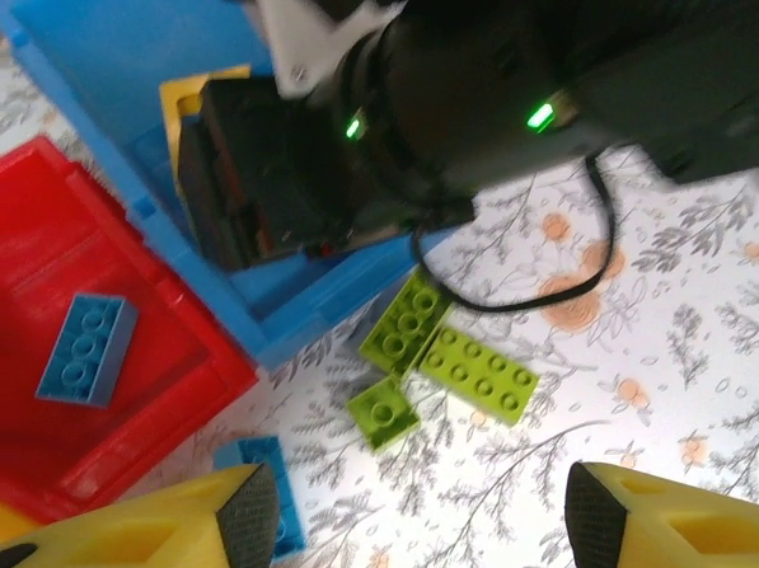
Prompt: From the camera's perspective, should a hand pushing the blue lego near [88, 347] sideways toward the gripper start on its left or right side?
Response: left

Prompt: If the camera were rotated 180 degrees about its viewing axis, would the blue lego near [88, 347] appear to the right of the gripper?
Response: yes

